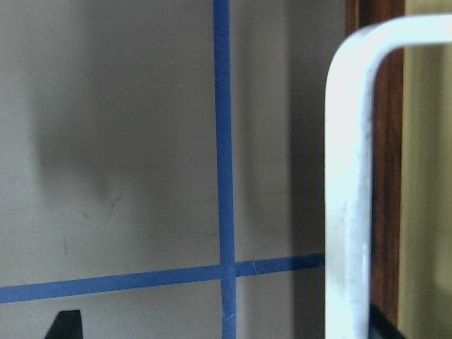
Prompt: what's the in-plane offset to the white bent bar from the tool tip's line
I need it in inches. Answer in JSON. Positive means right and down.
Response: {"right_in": 1.6, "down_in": -3.6}

